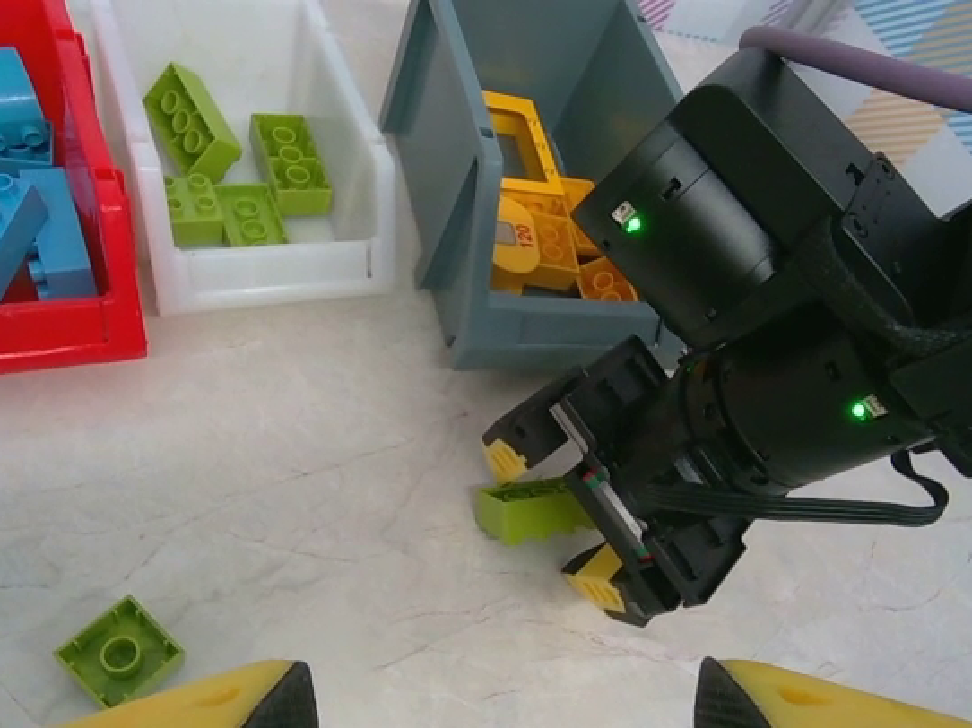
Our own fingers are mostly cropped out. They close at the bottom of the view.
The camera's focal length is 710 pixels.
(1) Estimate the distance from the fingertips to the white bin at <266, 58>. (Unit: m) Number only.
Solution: 0.440
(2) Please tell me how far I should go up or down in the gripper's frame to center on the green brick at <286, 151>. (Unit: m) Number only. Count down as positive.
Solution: -0.040
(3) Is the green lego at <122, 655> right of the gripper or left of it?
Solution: left
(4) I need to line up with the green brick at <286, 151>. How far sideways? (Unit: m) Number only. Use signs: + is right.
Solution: -0.126
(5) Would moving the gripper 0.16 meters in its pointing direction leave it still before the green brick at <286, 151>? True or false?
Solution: true
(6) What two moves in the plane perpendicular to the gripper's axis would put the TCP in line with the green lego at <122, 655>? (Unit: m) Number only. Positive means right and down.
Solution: [-0.142, 0.118]
